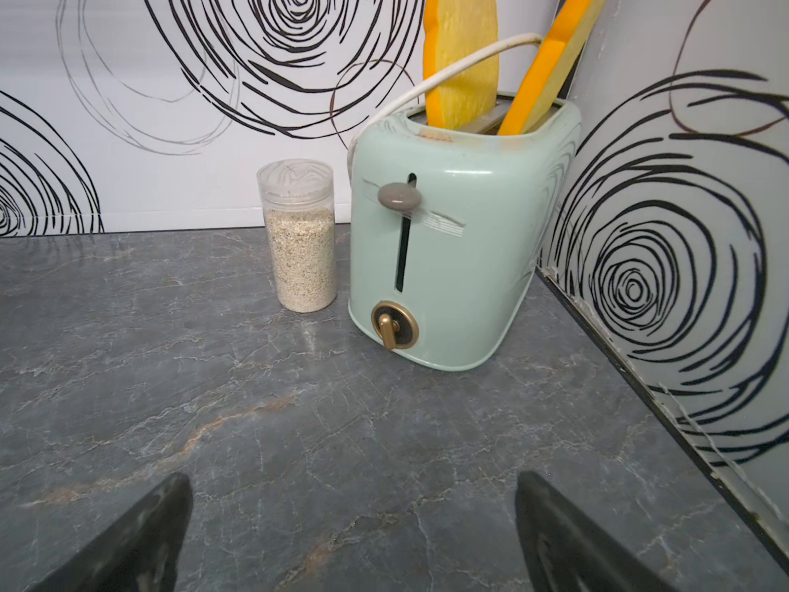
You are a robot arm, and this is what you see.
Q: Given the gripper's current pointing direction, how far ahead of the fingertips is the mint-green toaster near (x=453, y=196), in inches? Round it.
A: 5 in
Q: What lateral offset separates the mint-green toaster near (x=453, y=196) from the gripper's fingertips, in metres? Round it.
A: right 0.05 m
